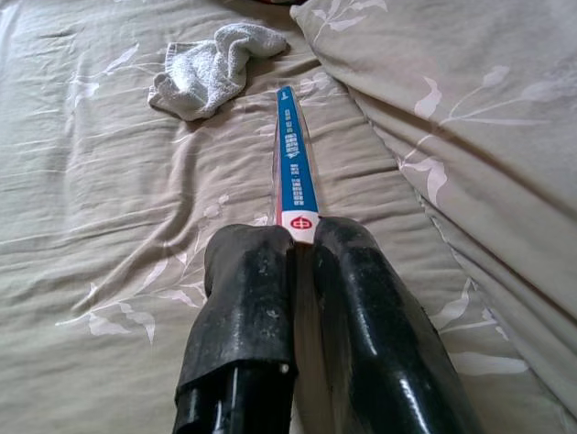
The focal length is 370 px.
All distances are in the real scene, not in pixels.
distance the spot at pixel (194, 25) to the spot at pixel (103, 363): 50 cm
nearest to cam (the spot at pixel (103, 363)|the spot at pixel (212, 178)): the spot at pixel (103, 363)
distance from camera to the spot at pixel (10, 17): 64 cm
